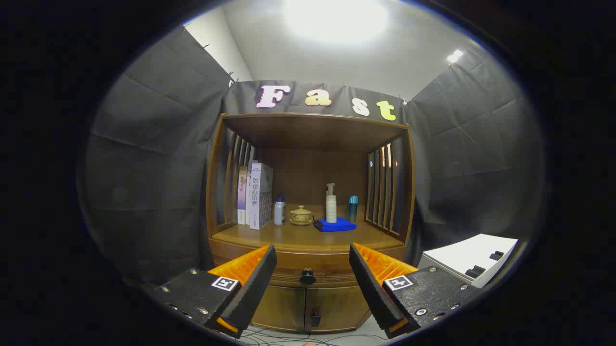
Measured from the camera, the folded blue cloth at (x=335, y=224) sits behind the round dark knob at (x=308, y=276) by 25.5 cm.
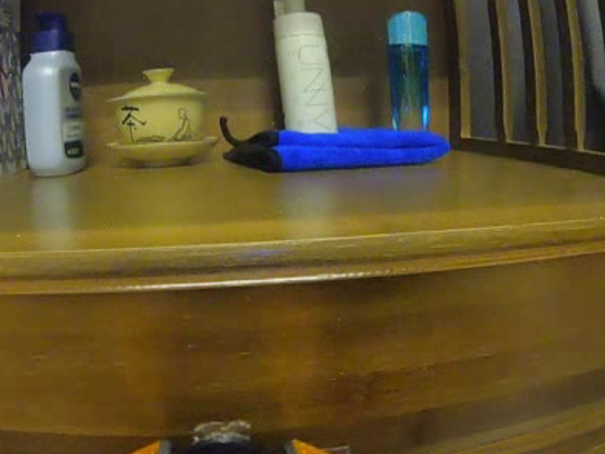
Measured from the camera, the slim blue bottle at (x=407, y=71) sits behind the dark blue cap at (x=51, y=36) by 10.0 cm.
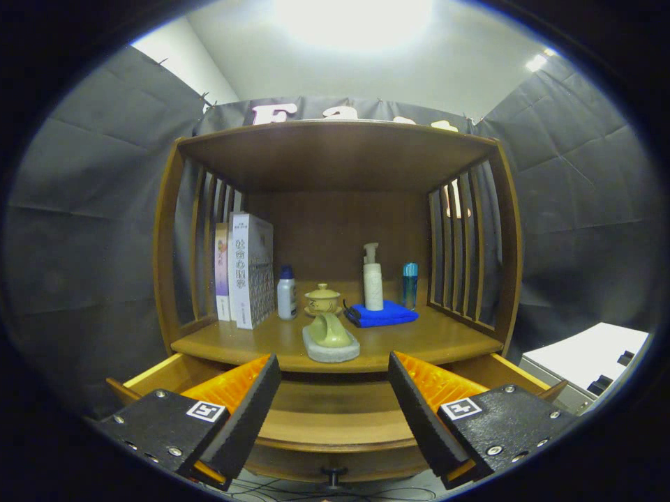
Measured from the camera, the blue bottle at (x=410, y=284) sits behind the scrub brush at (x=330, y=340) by 23.6 cm.
